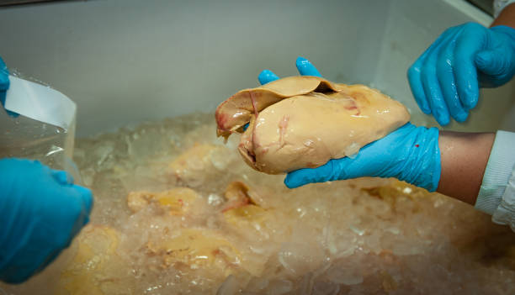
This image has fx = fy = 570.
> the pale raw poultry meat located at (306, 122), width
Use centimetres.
About 8.3 cm, judging by the image.
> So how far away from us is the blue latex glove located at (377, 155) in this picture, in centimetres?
Roughly 53.1 cm from the viewpoint.
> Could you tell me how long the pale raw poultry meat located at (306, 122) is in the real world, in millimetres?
It's about 175 mm long.
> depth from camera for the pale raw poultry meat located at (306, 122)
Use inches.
About 20.0 in from the camera.
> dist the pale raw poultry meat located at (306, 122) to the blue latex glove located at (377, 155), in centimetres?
That's roughly 7.8 cm.
